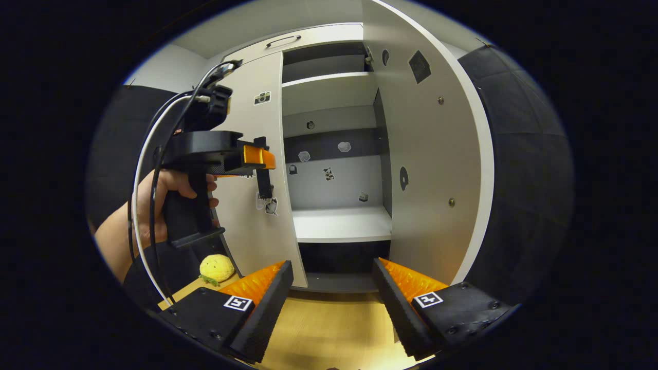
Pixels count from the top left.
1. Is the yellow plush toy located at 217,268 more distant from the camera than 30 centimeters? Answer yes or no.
Yes.
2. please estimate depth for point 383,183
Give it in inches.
21.7 inches.
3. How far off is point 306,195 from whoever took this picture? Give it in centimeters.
63.8 centimeters.
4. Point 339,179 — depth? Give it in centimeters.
61.1 centimeters.
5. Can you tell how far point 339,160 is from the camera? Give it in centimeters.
59.9 centimeters.
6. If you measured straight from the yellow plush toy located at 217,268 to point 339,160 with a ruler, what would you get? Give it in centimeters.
70.7 centimeters.
